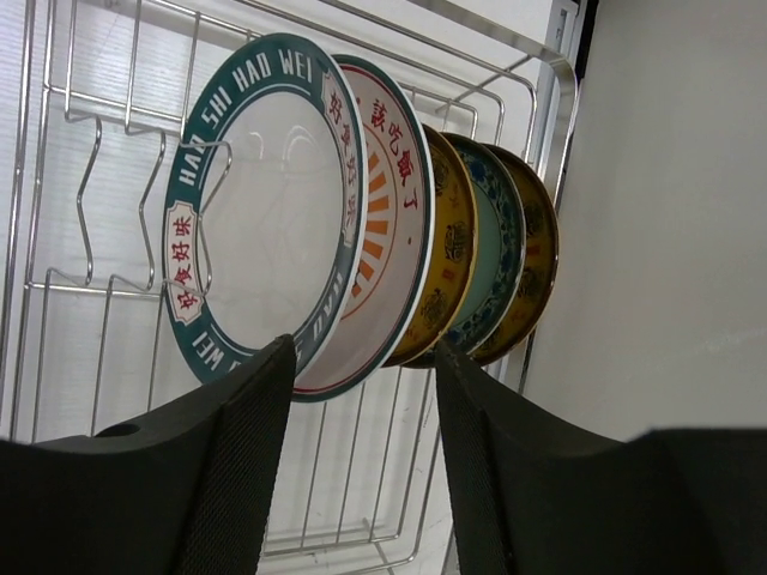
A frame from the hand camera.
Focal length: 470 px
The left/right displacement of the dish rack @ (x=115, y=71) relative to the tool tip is 15.7 cm left.
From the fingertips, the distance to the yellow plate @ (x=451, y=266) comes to 12.4 cm.
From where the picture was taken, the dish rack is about 28.1 cm away.
